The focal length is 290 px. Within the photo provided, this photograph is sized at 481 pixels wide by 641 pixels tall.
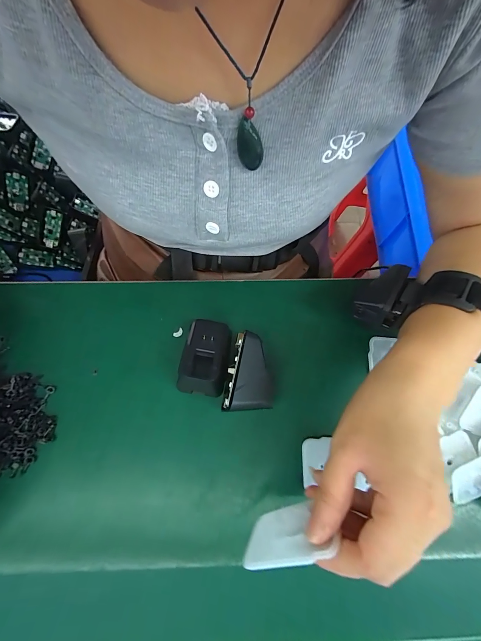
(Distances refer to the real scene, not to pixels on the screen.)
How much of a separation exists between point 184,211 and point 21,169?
52.1cm

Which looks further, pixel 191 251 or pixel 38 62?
pixel 191 251

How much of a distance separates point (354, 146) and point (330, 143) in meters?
0.019

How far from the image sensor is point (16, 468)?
244 mm

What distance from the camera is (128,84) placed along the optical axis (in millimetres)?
165

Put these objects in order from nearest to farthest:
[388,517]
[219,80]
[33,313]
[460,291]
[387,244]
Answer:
[388,517], [219,80], [460,291], [33,313], [387,244]

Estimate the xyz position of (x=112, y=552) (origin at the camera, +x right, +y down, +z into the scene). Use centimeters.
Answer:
(-9.8, 17.8, 22.3)

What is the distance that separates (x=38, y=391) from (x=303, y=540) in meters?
0.250

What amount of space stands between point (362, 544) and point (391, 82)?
259mm

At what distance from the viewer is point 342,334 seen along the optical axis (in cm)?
28.7

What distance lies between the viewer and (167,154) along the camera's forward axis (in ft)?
0.639

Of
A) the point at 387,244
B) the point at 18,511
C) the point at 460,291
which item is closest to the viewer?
the point at 460,291

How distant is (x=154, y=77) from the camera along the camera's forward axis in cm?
16.5

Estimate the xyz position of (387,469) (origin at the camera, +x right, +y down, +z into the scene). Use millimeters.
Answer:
(78, 79, 154)

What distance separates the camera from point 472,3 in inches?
5.34

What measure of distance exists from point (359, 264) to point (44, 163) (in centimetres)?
74.8

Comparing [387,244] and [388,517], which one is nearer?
[388,517]

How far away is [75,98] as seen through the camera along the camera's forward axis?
0.544 feet

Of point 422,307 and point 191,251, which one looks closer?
point 422,307

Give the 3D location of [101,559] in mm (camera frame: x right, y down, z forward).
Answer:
(-106, 183, 222)

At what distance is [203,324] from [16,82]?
7.81 inches

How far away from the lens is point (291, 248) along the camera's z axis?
33.0cm

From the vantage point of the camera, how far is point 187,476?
253 millimetres
